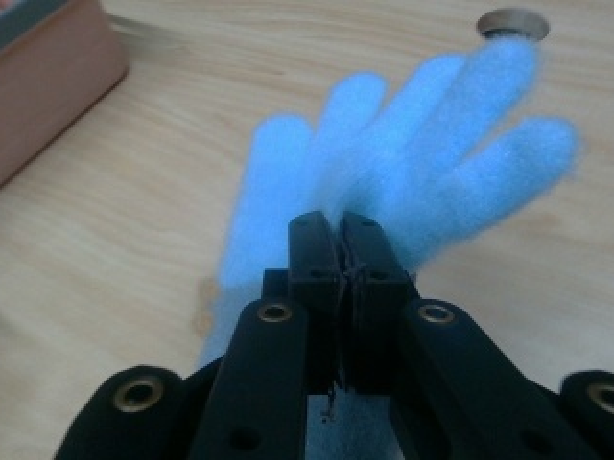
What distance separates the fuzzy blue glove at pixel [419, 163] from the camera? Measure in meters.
About 0.119 meters.

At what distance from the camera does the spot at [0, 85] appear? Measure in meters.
About 0.253 meters.

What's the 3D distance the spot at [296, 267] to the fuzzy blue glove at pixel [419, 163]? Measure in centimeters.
About 5.6 centimeters.

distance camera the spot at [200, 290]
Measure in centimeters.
About 22.5 centimeters.

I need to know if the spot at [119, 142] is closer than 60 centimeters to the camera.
Yep.

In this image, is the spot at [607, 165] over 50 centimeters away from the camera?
Nope.

